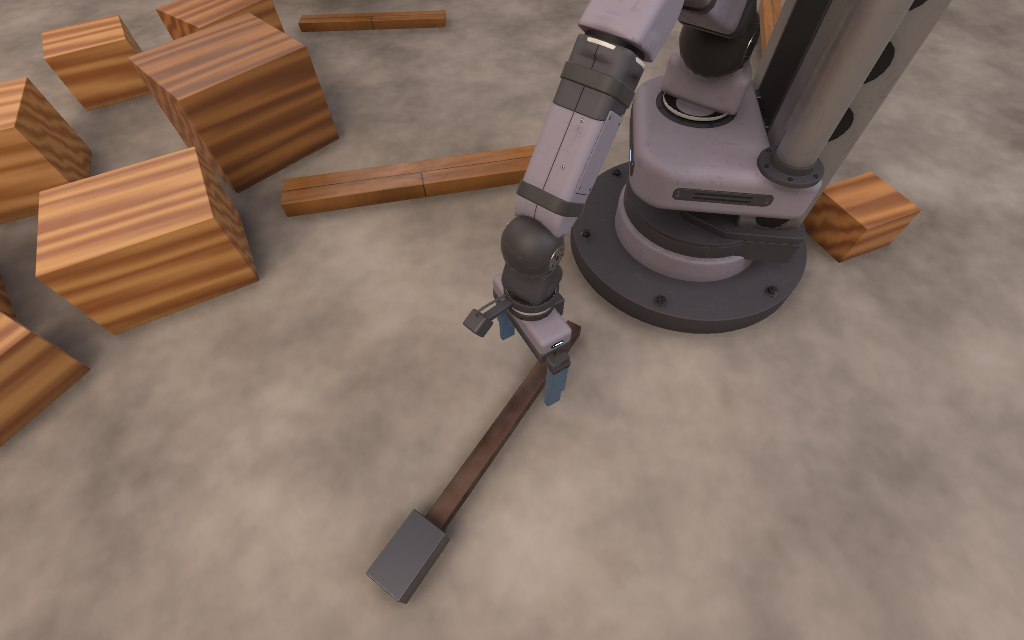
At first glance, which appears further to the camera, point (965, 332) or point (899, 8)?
point (965, 332)

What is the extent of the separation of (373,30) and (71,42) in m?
0.84

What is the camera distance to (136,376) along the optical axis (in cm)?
85.7

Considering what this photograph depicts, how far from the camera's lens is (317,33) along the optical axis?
5.263 feet

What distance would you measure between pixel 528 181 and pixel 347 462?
54.9 cm

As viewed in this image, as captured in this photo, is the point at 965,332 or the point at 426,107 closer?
the point at 965,332

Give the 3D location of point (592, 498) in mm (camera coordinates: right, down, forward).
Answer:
(125, 277, 722)

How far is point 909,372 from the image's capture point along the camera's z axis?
835 millimetres

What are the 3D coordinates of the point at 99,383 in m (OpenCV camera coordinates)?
(-0.753, 0.116, 0.850)

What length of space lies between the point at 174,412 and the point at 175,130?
0.91 meters

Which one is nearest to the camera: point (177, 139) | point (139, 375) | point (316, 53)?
point (139, 375)

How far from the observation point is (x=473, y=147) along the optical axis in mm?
1228

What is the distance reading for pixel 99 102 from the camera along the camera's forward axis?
1355 millimetres

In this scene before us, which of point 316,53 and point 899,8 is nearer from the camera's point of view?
point 899,8

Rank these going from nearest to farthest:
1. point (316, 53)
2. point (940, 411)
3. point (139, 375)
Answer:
point (940, 411)
point (139, 375)
point (316, 53)

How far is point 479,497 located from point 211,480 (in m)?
0.43

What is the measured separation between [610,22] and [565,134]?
98 mm

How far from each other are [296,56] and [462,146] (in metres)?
0.42

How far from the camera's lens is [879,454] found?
2.469 ft

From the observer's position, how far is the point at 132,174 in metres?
0.90

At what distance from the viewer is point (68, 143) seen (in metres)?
1.15

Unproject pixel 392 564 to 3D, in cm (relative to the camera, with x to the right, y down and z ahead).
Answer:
(-16.2, 33.1, 63.0)

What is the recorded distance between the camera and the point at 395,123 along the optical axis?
4.249 feet
